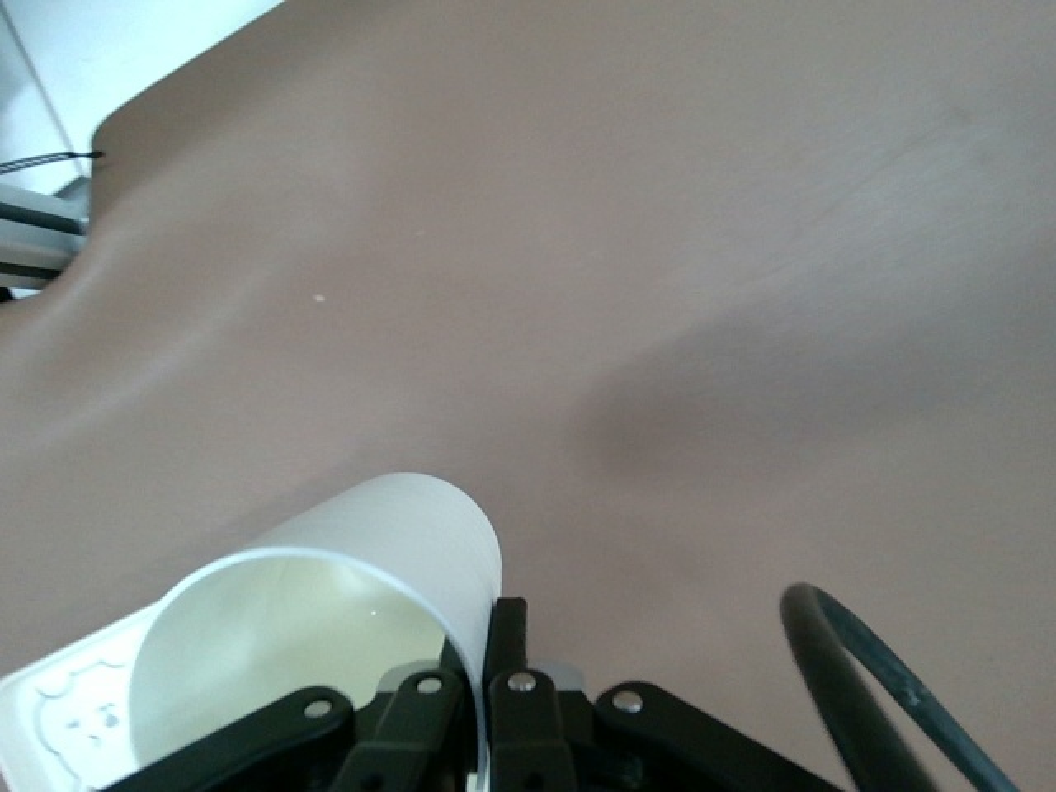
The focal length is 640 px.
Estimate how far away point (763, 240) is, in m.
0.29
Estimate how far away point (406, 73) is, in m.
0.32
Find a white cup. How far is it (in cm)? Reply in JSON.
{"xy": [350, 593], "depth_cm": 19.8}
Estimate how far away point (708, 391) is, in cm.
30.3
